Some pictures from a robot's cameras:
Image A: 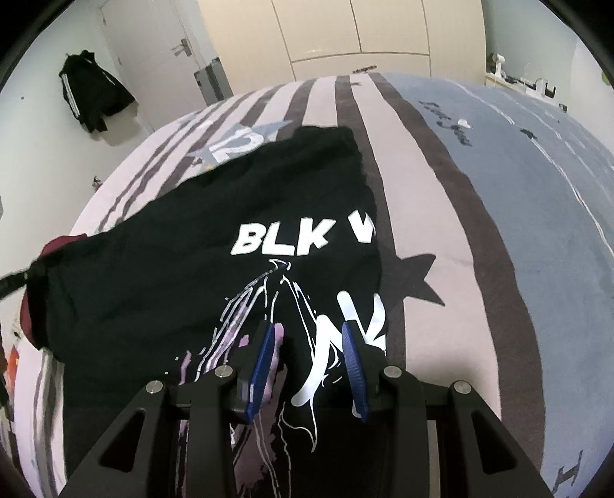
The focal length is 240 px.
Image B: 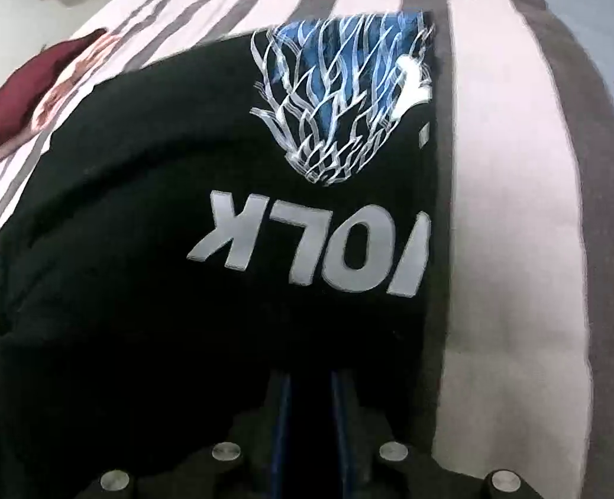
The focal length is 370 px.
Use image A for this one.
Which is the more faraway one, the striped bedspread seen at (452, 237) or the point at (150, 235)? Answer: The point at (150, 235) is farther.
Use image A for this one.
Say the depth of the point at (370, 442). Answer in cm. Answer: Maybe 9.7 cm.
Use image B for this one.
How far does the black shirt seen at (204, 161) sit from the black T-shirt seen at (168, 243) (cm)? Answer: Estimated: 4.1 cm.
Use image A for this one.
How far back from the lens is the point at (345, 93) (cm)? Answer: It's roughly 43.6 cm from the lens.
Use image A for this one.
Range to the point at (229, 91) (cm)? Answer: Approximately 113.0 cm.
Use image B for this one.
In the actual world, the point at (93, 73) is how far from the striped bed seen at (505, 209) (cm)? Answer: They're about 49.7 cm apart.
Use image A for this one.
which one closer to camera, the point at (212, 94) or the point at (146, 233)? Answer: The point at (146, 233) is nearer the lens.
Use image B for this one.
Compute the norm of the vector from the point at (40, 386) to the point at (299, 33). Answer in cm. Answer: About 22.1 cm.
